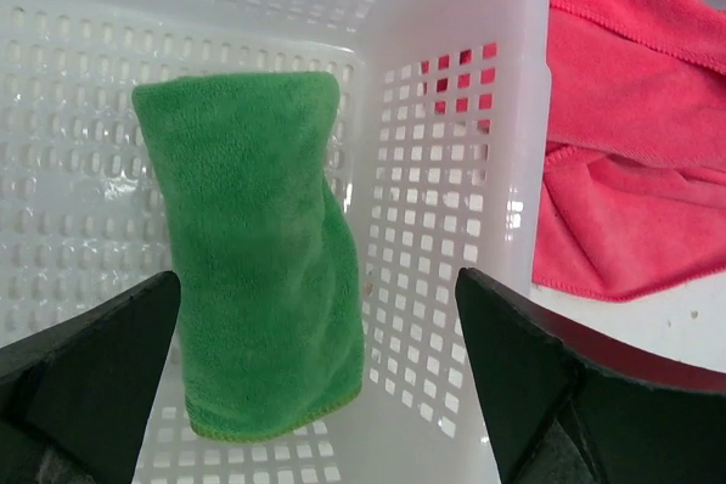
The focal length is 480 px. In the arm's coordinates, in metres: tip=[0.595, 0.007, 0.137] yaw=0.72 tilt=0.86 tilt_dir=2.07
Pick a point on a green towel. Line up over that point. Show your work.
Green towel: pixel (259, 234)
Where the gripper would land: (294, 254)
Gap right in the image ≈ -0.015 m
Gap up in the image ≈ 0.009 m
Image right, in the arm's axes = (cos(yaw), sin(yaw)) = (cos(0.72), sin(0.72)) = (0.752, 0.659)
Image up, in the arm's axes = (-sin(yaw), cos(yaw)) = (-0.659, 0.752)
Move = gap right * image right + gap up * image up = -0.015 * (0.752, 0.659) + 0.009 * (-0.659, 0.752) = (-0.017, -0.003) m
Target = tip + move = (0.595, 0.007) + (-0.017, -0.003) = (0.578, 0.004) m
Length of the move = sqrt((-0.017)^2 + (-0.003)^2) = 0.017 m
Lined up before the move (within 0.02 m)? 0.017 < 0.02, so yes
